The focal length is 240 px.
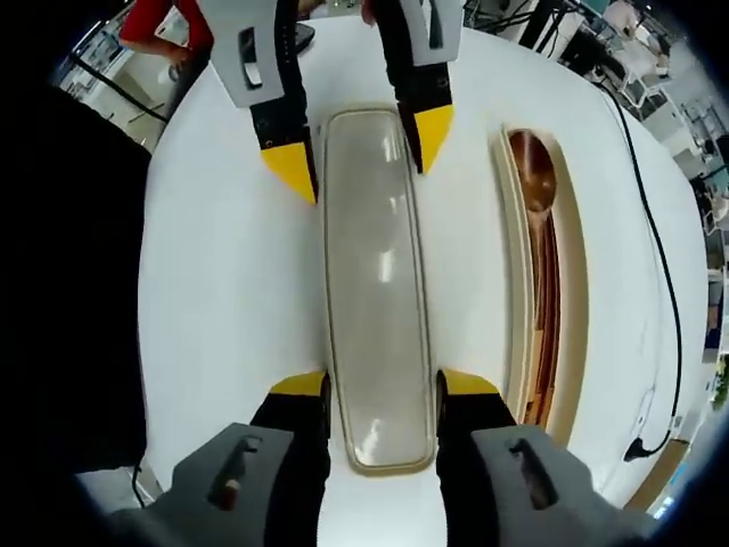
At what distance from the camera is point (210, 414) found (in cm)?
11.4

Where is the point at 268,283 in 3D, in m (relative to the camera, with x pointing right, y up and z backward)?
(-0.062, -0.009, -0.128)

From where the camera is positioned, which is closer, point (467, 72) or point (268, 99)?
point (268, 99)

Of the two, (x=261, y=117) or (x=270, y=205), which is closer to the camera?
(x=261, y=117)

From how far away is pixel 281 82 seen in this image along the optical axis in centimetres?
6.8

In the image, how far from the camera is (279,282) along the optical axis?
5.03 inches

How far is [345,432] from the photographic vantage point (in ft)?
0.363

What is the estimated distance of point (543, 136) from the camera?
12.2 cm

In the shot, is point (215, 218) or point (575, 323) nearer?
point (575, 323)

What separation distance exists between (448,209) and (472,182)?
1.04 inches

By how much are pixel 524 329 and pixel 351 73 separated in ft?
0.736

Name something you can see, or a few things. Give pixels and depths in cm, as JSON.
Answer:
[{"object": "lid", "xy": [370, 285], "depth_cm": 12.1}]

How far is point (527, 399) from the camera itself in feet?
0.355

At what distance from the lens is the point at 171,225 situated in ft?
0.438

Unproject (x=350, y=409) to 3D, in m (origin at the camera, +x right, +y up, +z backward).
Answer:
(-0.014, -0.076, -0.113)

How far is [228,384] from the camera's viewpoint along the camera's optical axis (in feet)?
0.387

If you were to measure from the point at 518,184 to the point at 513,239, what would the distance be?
33 mm

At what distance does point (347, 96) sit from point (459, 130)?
0.283 ft
